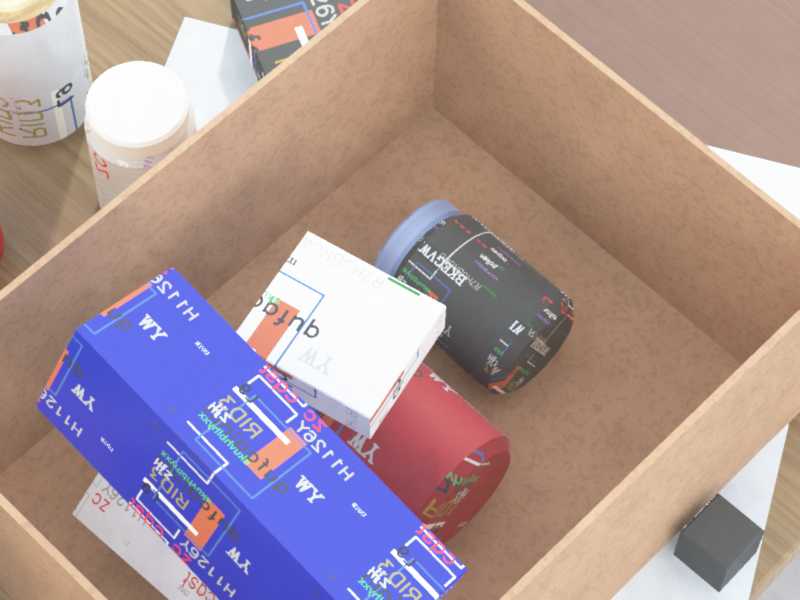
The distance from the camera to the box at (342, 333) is 4.0 ft.
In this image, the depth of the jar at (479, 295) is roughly 4.3 ft.
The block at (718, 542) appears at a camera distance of 4.2 ft.
